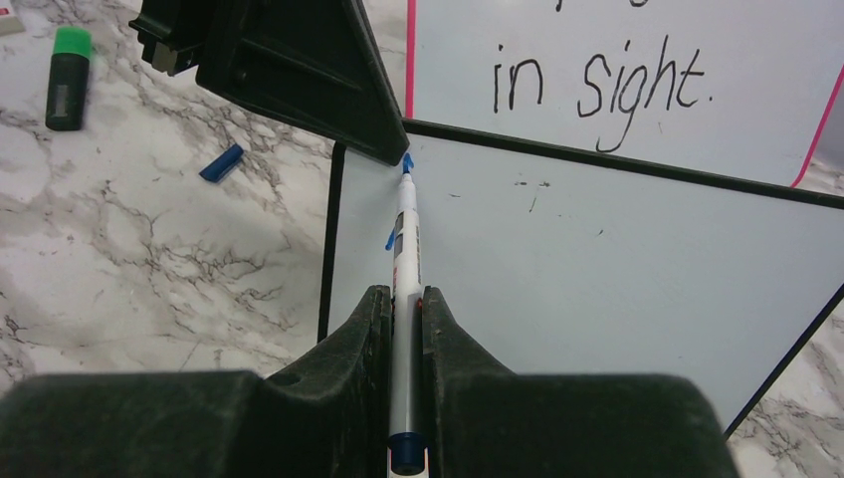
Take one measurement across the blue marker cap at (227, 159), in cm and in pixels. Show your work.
True size ~ 4.1 cm
Endpoints: (207, 179), (241, 147)
Size in pixels = sqrt((241 - 207)**2 + (179 - 147)**2) = 47 px
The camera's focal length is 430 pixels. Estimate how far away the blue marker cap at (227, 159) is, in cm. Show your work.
Depth = focal length * true size / size in pixels = 430 * 4.1 / 47 = 37.5 cm
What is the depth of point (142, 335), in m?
0.31
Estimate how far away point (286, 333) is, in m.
0.33
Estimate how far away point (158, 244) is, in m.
0.34
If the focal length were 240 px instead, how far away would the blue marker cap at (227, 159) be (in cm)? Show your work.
Depth = focal length * true size / size in pixels = 240 * 4.1 / 47 = 20.9 cm
